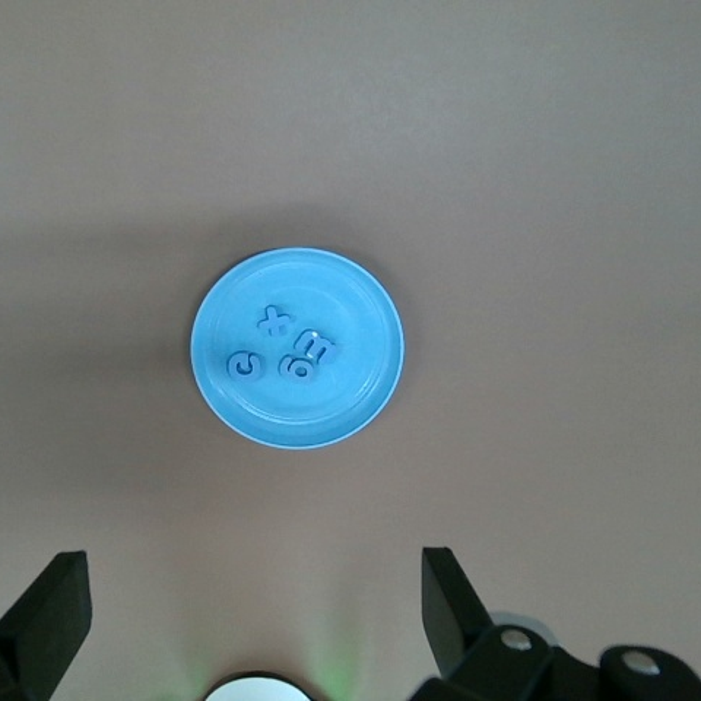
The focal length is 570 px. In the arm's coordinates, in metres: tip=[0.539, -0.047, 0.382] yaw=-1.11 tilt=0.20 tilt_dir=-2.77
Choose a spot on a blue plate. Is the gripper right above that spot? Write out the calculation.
Blue plate: pixel (297, 335)
Where the gripper would land: (283, 291)
Error right in the picture: about 0.012 m
Error up in the picture: about -0.043 m
Picture right, in the arm's axes = (cos(yaw), sin(yaw)) = (cos(-1.11), sin(-1.11)) = (0.445, -0.896)
Picture up, in the arm's axes = (-sin(yaw), cos(yaw)) = (0.896, 0.445)
Move = error right * picture right + error up * picture up = 0.012 * (0.445, -0.896) + (-0.043) * (0.896, 0.445) = (-0.033, -0.030) m
Target = tip + move = (0.539, -0.047) + (-0.033, -0.030) = (0.506, -0.077) m
Distance to move = sqrt((-0.033)^2 + (-0.030)^2) = 0.045 m
Lined up (within 0.02 m)? 0.045 >= 0.02, so no
